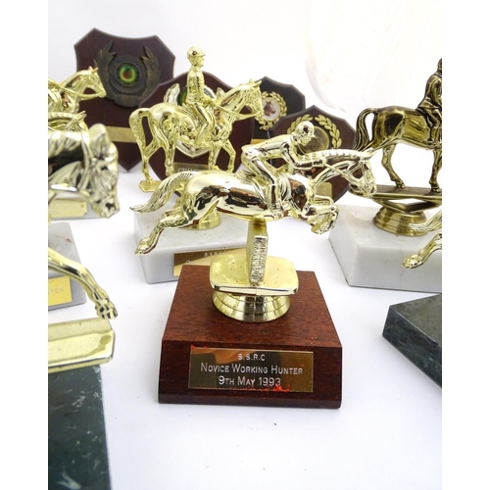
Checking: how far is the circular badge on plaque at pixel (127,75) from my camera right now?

Looking through the camera, the circular badge on plaque at pixel (127,75) is about 63.0 cm away.

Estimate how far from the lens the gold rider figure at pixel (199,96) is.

The gold rider figure at pixel (199,96) is at a depth of 50.4 cm.

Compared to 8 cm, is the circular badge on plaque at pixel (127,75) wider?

No

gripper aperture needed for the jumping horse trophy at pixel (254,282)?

Width-wise, the jumping horse trophy at pixel (254,282) comes in at 9.2 cm.

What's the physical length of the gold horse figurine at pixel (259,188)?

End to end, the gold horse figurine at pixel (259,188) spans about 11.8 cm.

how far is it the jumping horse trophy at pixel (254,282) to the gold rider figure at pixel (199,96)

The distance separating the jumping horse trophy at pixel (254,282) and the gold rider figure at pixel (199,96) is roughly 17.2 cm.

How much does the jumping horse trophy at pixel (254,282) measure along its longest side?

The estimate for the length of the jumping horse trophy at pixel (254,282) is 13.3 cm.

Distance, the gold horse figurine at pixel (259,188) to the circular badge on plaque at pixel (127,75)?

The distance from the gold horse figurine at pixel (259,188) to the circular badge on plaque at pixel (127,75) is 30.3 cm.

